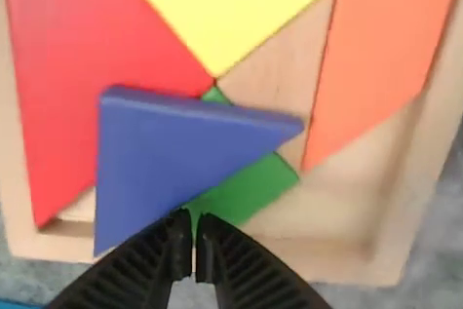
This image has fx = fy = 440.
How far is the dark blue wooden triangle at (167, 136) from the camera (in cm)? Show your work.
Physical size: about 3.4 cm
Edges: (140, 90), (201, 193)
Size in pixels = sqrt((201 - 140)^2 + (193 - 90)^2) = 120 px
Distance from the camera = focal length * physical size / size in pixels = 440 * 3.4 / 120 = 12.5 cm
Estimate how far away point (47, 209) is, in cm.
13.3
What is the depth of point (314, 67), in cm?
11.4
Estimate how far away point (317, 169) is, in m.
0.13
